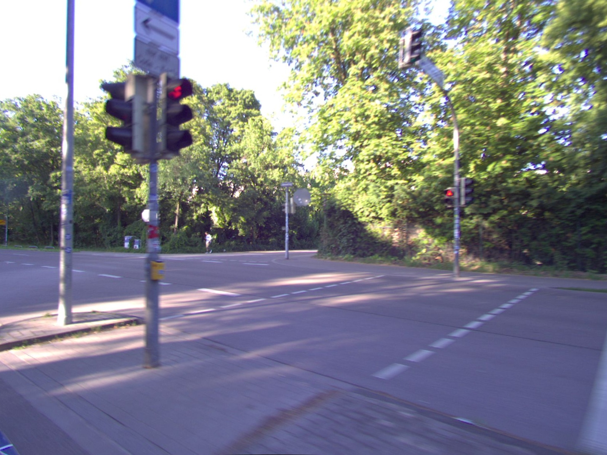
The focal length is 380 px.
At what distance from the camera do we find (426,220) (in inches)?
666

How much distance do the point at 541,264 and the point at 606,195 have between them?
4.59 metres

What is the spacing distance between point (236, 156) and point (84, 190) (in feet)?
43.1

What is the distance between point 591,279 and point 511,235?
3.24m

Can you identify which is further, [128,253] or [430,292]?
[128,253]

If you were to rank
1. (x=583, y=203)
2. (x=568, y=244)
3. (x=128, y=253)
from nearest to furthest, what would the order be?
1. (x=583, y=203)
2. (x=568, y=244)
3. (x=128, y=253)

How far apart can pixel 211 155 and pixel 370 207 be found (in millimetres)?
16888

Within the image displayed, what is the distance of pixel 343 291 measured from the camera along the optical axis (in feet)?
32.7

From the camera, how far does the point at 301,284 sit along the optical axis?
36.5ft

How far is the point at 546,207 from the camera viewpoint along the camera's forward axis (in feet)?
44.1

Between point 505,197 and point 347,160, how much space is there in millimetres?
9218

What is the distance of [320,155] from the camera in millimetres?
16657

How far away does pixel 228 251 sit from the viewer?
34.1 m

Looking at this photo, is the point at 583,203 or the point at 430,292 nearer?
the point at 430,292

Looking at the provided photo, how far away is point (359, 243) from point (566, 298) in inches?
385

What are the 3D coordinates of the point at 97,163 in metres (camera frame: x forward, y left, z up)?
(32.60, 18.45, 5.59)

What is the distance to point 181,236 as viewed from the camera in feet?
97.8

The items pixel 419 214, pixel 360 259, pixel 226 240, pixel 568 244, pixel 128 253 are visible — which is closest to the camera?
pixel 568 244

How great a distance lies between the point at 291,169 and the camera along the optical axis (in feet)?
119

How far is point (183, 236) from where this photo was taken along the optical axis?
98.2 ft

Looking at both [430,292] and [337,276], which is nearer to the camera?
[430,292]

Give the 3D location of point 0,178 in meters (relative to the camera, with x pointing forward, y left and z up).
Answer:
(39.67, 33.70, 5.30)

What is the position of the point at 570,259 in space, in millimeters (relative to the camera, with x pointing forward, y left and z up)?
(13456, -8932, -1061)
